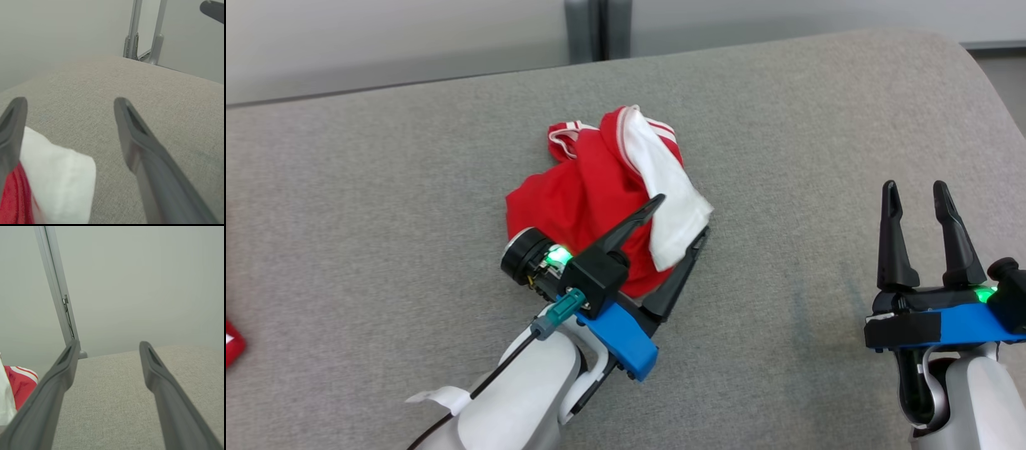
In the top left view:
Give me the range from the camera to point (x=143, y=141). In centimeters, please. 8.2 cm.
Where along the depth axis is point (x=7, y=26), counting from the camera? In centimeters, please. 59.9 cm.
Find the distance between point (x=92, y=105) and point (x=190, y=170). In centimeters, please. 16.5 cm.
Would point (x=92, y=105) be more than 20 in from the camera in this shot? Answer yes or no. No.
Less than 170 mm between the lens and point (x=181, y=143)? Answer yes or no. No.
